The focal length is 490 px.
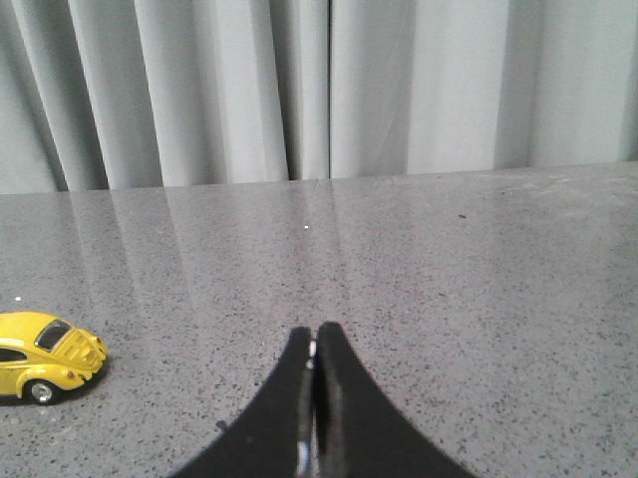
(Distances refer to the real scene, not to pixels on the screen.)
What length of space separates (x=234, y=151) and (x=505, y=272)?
0.452 metres

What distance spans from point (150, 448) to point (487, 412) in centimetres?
16.4

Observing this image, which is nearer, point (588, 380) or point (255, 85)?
point (588, 380)

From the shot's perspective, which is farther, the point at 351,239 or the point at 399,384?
the point at 351,239

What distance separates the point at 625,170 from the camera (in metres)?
0.621

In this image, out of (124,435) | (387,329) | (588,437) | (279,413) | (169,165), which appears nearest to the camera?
(279,413)

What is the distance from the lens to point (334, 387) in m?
0.084

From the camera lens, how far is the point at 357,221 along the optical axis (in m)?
0.517

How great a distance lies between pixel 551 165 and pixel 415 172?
0.595 feet

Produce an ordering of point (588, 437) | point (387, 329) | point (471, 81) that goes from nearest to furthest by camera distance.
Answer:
point (588, 437) < point (387, 329) < point (471, 81)

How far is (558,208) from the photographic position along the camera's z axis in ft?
1.668

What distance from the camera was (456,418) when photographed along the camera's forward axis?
240 mm

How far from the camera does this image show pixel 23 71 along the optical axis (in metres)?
0.716

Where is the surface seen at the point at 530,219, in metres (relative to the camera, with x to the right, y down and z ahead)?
(0.211, -0.008, 0.484)

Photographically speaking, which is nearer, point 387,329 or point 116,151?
point 387,329

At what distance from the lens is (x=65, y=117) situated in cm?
72.5

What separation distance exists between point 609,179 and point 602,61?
0.155m

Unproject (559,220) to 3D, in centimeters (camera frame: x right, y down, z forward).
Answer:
(23.6, -0.7, 47.8)

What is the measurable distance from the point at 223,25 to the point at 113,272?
14.82 inches

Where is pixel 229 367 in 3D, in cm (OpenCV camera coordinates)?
(-5.1, 8.3, 29.1)

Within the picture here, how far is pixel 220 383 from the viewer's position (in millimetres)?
279

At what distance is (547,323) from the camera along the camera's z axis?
0.311 m

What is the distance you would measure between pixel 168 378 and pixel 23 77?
62.8 cm
